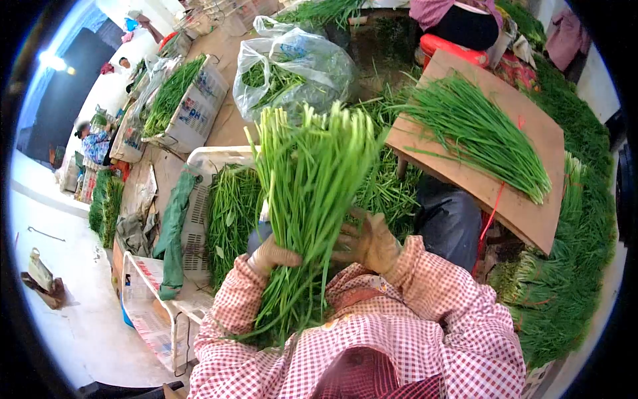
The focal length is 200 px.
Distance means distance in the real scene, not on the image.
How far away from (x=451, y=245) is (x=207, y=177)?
982 mm

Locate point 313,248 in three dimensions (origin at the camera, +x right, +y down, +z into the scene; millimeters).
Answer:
(-12, 83, 311)

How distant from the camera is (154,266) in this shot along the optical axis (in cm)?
85.2

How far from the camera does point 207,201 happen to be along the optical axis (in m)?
0.857

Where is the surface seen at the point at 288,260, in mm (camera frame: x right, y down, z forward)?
(-51, 104, 308)

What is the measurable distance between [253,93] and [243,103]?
0.057m

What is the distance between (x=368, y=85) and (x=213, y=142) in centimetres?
107.5

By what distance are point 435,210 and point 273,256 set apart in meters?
0.355

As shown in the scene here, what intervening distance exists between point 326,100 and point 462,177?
0.561 meters

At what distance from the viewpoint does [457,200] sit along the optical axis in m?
0.368

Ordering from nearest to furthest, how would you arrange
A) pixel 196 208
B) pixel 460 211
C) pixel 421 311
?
1. pixel 421 311
2. pixel 460 211
3. pixel 196 208

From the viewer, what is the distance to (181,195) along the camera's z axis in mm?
693

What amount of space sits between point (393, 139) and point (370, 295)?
1.177ft

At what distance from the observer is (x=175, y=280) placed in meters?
0.637

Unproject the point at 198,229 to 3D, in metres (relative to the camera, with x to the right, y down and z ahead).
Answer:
(-0.578, 0.162, 0.827)

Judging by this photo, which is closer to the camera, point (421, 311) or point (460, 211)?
point (421, 311)

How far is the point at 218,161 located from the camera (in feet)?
2.639

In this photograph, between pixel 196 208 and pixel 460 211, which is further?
pixel 196 208

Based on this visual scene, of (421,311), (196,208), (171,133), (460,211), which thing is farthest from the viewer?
(171,133)

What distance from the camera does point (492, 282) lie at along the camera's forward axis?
54.9cm

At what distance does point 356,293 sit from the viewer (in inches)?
14.59

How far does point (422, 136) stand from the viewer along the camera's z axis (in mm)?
449

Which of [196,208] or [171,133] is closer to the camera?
[196,208]
